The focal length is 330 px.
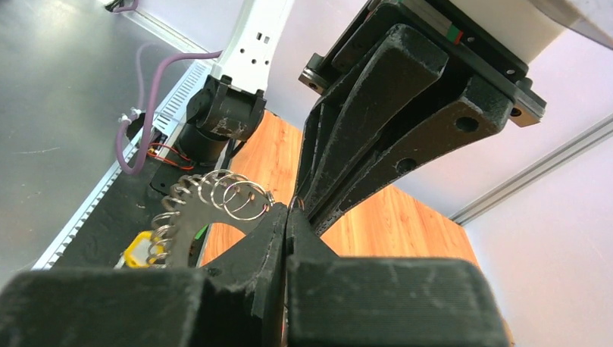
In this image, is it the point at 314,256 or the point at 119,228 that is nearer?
the point at 314,256

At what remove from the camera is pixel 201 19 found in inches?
25.87

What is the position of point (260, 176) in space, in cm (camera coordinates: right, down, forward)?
(-8.0, 0.5, 56.3)

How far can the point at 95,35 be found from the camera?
529mm

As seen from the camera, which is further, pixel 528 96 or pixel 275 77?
pixel 275 77

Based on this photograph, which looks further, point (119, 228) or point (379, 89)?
point (119, 228)

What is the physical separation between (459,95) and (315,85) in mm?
93

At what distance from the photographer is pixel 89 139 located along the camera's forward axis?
1.337ft

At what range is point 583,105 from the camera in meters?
0.741

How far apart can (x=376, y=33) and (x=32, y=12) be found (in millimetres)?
598

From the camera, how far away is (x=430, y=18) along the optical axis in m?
0.111

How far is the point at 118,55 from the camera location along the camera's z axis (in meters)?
0.534

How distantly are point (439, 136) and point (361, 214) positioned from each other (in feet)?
1.837

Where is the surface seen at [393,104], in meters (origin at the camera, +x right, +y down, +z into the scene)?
(0.033, -0.026, 0.122)

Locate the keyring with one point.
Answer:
(184, 232)

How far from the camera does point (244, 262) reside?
0.083m

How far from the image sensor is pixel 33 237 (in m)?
0.307

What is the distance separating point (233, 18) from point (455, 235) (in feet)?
2.517
